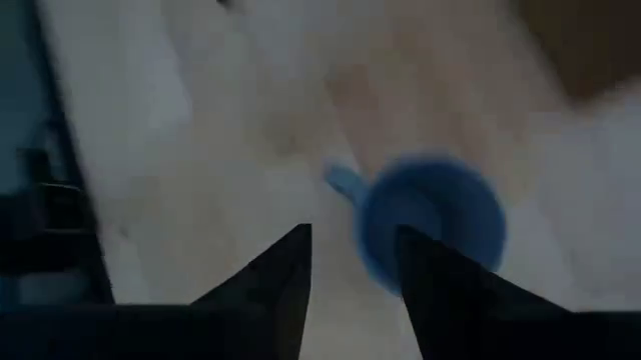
Prompt: how far apart the spot at <611, 120> and the spot at <611, 23>
1. 5 cm 2. 23 cm 3. 11 cm 4. 50 cm
Response: 3. 11 cm

Prompt: Depth reading at the spot at <611, 120>?
1. 29 cm 2. 10 cm 3. 17 cm
Response: 1. 29 cm

Prompt: Is the spot at <611, 23> or is the spot at <227, 19> the farther one from the camera?
1. the spot at <611, 23> 2. the spot at <227, 19>
Response: 2. the spot at <227, 19>

Prompt: is the spot at <476, 188> behind the spot at <393, 216> depth-wise
1. No 2. Yes
Response: 1. No

Prompt: What distance separates the spot at <575, 49> from the camera?
1. 26 cm 2. 74 cm 3. 124 cm 4. 44 cm
Response: 1. 26 cm

Prompt: Please report the distance between the lens and the spot at <525, 116>.
1. 6 cm 2. 30 cm 3. 18 cm 4. 11 cm
Response: 2. 30 cm

Prompt: What distance separates the spot at <227, 19> from the spot at <393, 216>?
1. 52 cm 2. 13 cm 3. 103 cm 4. 26 cm
Response: 4. 26 cm

